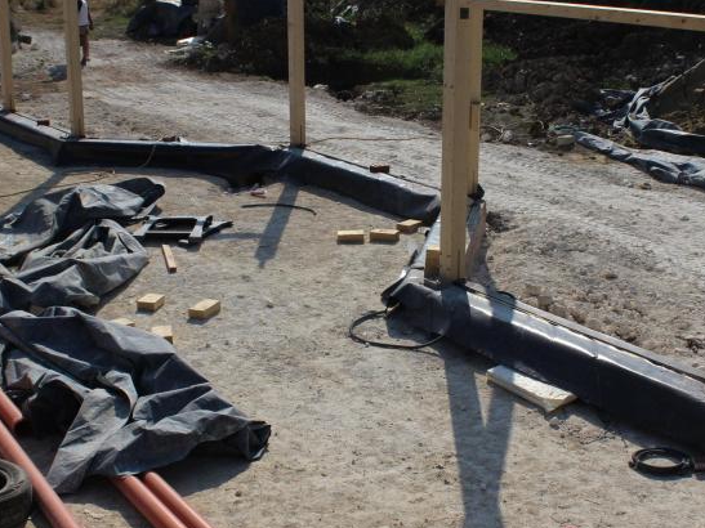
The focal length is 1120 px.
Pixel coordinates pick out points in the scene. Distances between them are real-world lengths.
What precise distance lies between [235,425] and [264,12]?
51.2 ft

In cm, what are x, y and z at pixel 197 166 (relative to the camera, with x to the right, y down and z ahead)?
(-147, -93, 1068)

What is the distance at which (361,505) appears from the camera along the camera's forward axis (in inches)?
182

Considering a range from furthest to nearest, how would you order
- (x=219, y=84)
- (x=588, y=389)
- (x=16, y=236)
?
(x=219, y=84) → (x=16, y=236) → (x=588, y=389)

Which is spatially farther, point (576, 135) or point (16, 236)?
point (576, 135)

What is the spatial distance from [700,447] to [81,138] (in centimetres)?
788

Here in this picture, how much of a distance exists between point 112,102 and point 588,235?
8.59 meters

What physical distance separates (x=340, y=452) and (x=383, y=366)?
40.2 inches

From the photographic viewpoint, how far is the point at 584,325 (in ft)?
21.0

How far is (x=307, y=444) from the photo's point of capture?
5155 mm

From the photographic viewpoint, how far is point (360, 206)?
364 inches

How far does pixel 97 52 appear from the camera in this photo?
2038cm

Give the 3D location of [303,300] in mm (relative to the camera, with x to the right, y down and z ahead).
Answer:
(-305, 229, 7016)

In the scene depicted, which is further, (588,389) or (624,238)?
(624,238)

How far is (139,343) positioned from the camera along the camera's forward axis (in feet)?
19.0

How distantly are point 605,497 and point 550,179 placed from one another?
5.79m

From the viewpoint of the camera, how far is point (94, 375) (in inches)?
222

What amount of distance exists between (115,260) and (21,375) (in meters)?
1.90

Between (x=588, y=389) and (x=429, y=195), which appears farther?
(x=429, y=195)

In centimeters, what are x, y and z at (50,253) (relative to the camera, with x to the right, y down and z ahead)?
(-208, -8, 780)

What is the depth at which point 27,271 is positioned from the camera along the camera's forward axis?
23.9ft

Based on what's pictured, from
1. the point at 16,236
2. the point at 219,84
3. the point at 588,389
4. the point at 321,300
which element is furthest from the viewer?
the point at 219,84

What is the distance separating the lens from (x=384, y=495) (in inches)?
185
